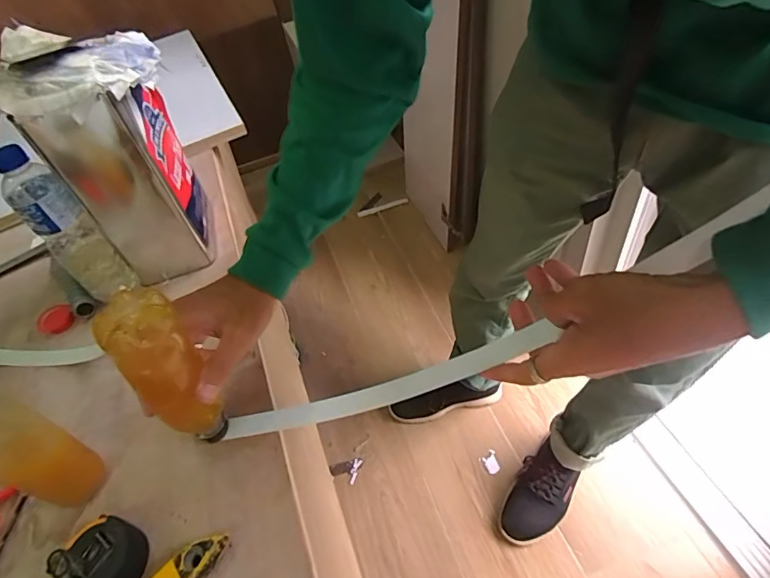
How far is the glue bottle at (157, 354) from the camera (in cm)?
36.2
